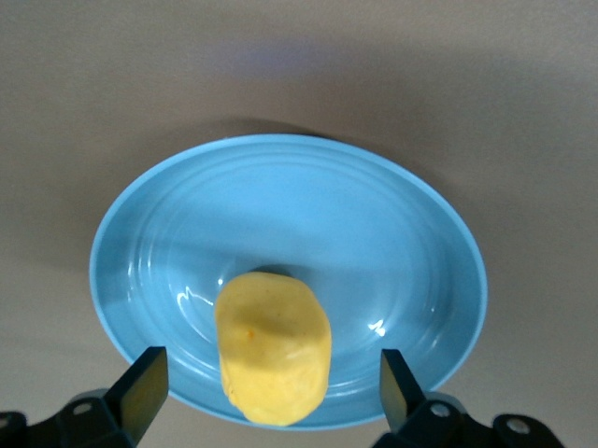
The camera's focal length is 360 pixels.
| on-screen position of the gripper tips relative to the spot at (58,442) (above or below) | above |
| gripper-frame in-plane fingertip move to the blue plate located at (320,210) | 2.0 centimetres right, 6.6 centimetres up |
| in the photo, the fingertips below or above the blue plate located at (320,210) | below |
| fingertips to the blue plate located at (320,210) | 7.0 centimetres |
